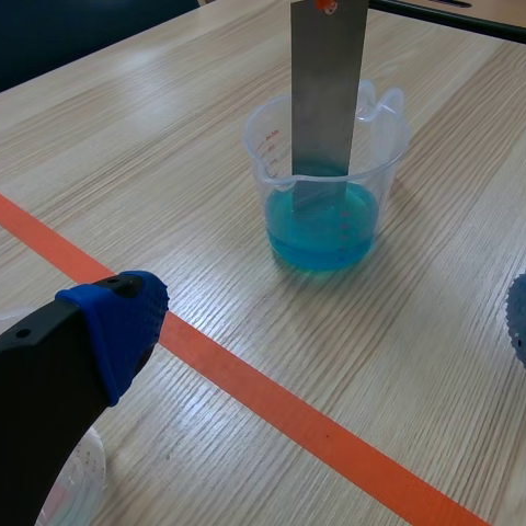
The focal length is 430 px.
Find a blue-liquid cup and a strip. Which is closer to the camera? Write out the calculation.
Blue-liquid cup: pixel (323, 219), depth ≈ 24.5 cm
Strip: pixel (357, 460), depth ≈ 20.8 cm
Compare the depths: 20.8 < 24.5
Closer to the camera: strip
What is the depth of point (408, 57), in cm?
47.9
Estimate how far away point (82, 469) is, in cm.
20.5
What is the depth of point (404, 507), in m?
0.195
